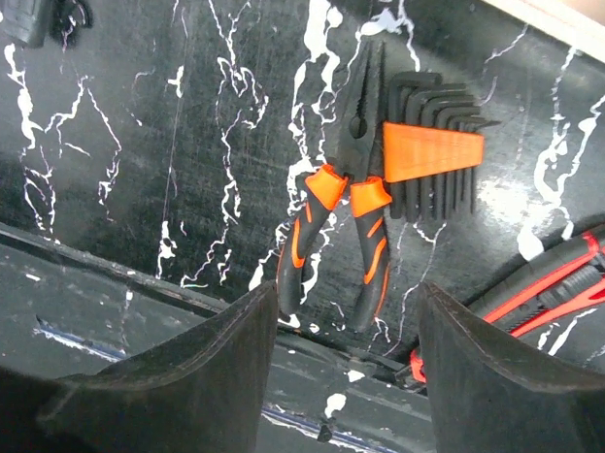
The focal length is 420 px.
Prompt: how far do I still have to push forward to be even with the red utility knife at (551, 286)
In mm, please. Reply in plain English.
Response: 40 millimeters forward.

Prompt: sideways move needed to align with the red utility knife at (551, 286)? In mm, please. Reply in plain English.
Response: From here, 115 millimeters to the right.

